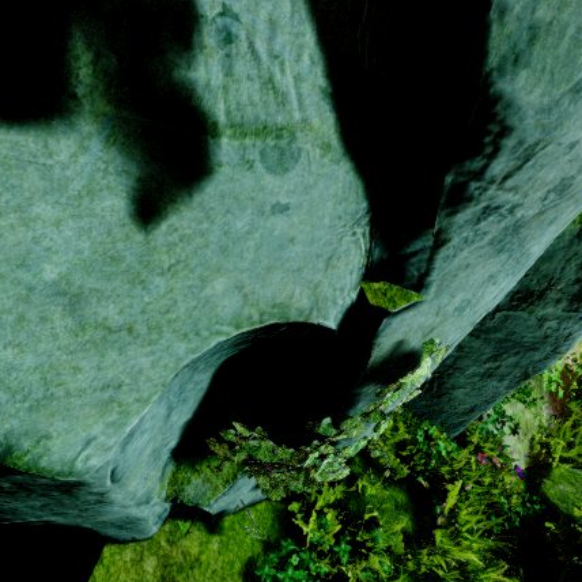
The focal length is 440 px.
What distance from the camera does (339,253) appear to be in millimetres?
1899

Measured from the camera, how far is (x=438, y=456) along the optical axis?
168 inches

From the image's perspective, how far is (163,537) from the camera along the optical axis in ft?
11.0

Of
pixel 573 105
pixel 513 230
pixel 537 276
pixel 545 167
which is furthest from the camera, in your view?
pixel 537 276

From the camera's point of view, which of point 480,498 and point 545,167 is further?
point 480,498

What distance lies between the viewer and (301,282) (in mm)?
1880

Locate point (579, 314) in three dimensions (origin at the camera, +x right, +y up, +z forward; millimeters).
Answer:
(2423, -200, 3388)

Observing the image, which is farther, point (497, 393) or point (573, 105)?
point (497, 393)

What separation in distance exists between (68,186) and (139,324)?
0.52 m

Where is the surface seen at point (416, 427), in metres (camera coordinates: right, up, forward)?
(1.34, -1.44, 4.44)

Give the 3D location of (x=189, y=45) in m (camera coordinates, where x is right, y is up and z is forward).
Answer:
(-0.28, 0.71, 1.30)

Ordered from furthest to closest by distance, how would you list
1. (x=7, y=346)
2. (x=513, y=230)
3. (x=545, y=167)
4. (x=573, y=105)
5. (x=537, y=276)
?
1. (x=537, y=276)
2. (x=513, y=230)
3. (x=545, y=167)
4. (x=573, y=105)
5. (x=7, y=346)

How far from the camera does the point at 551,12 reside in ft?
4.38

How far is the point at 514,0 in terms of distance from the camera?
129cm

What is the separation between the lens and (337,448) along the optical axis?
10.2 feet

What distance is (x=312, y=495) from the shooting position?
361cm

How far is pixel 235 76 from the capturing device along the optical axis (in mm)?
1394

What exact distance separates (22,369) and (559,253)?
3349 millimetres

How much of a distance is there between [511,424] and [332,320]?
421 centimetres

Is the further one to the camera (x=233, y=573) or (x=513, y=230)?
(x=233, y=573)

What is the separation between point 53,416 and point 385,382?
1722 millimetres

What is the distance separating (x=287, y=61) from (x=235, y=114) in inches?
9.8

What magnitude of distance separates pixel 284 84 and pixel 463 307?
5.31 feet
